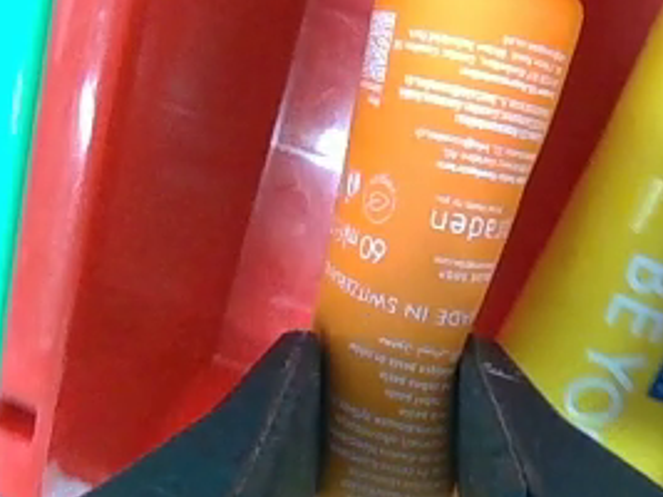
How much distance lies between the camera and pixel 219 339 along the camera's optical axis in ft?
0.718

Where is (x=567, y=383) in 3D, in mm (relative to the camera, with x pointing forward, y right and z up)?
(156, 38, -22)

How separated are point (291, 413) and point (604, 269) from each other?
0.214ft

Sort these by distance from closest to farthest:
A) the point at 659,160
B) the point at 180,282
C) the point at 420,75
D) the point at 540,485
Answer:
the point at 540,485
the point at 420,75
the point at 659,160
the point at 180,282

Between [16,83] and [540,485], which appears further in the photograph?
[16,83]

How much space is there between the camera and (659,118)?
14.5 cm

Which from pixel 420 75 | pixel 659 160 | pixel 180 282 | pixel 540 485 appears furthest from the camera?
pixel 180 282

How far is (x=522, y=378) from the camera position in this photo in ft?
0.384

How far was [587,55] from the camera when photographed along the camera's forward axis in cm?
17.6

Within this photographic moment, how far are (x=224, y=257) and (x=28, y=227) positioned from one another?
0.062 meters

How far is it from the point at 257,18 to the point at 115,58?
0.043m

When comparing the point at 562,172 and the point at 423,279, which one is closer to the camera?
the point at 423,279

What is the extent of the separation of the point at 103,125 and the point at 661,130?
8.1 cm

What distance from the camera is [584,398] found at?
0.156 metres

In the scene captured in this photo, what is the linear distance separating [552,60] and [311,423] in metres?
0.057

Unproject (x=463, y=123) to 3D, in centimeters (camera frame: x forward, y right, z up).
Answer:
(12.4, 1.7, 1.6)

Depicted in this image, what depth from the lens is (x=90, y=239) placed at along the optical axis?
143 millimetres

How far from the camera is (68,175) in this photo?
137 mm

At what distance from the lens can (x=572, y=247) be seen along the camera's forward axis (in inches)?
6.19

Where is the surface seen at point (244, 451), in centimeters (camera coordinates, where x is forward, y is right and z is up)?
(9.6, -0.8, -1.9)

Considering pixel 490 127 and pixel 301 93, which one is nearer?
pixel 490 127

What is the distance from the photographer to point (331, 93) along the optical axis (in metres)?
0.192
